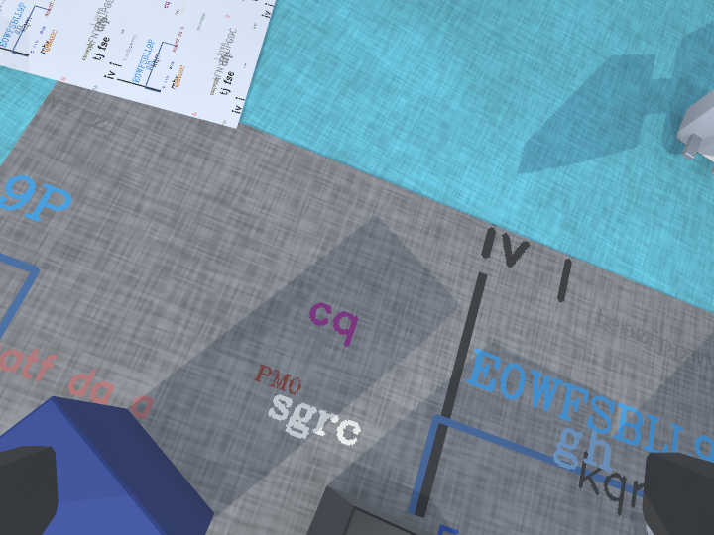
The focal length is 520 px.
Out of the box at pixel <109, 473> and the point at <213, 227>, the one further from the camera is the point at <213, 227>.
From where the picture was taken, the point at <630, 450> is about 275 mm away.
Measured from the camera, the point at <469, 325> is 278 mm away.
The distance from the camera to the point at <65, 448> is 142 mm.
